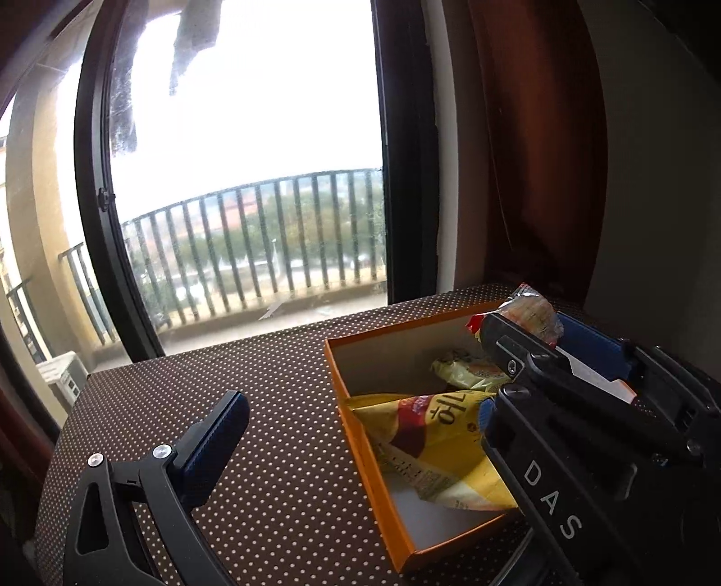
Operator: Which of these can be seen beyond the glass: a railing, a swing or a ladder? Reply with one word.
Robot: Railing
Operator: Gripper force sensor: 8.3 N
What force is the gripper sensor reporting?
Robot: The gripper force sensor reads 8.3 N.
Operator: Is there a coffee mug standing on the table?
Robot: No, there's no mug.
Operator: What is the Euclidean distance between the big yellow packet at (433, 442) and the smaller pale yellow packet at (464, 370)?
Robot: roughly 14.1 cm
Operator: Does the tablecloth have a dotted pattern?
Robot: Yes, it's dotted.
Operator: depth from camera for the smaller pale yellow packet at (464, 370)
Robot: roughly 30.2 cm
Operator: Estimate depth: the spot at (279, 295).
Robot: roughly 68.7 cm
